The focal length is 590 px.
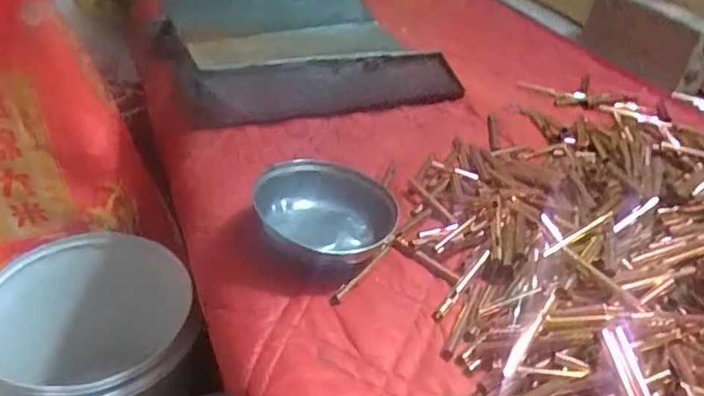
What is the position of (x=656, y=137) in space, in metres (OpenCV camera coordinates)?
(0.391, -0.078, 0.783)

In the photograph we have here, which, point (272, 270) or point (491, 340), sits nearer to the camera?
point (491, 340)

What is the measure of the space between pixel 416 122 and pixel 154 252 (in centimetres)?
42.7

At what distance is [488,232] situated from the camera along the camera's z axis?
595 mm

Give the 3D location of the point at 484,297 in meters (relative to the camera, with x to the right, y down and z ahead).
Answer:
(0.119, 0.090, 0.538)

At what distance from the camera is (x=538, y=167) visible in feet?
2.431

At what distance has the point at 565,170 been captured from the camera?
704 millimetres

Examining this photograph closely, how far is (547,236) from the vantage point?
0.596m

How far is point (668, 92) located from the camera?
0.979 meters

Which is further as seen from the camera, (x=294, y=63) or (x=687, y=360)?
(x=294, y=63)

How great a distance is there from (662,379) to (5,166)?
2.597 ft

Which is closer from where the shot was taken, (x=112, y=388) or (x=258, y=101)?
(x=112, y=388)

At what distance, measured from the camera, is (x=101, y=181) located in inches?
34.71

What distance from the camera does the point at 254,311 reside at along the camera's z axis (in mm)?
517

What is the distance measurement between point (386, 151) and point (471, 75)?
230 mm

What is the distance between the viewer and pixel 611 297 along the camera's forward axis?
0.514 meters

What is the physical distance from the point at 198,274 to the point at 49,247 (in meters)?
0.330

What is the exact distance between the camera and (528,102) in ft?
2.814

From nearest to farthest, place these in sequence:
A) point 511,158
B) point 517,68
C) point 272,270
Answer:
point 272,270
point 511,158
point 517,68

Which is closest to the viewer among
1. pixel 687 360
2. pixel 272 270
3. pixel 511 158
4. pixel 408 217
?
pixel 687 360

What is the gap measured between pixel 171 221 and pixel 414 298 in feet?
1.992

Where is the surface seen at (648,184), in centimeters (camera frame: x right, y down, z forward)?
(32.8, -1.5, 67.4)

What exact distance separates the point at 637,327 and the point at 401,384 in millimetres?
188
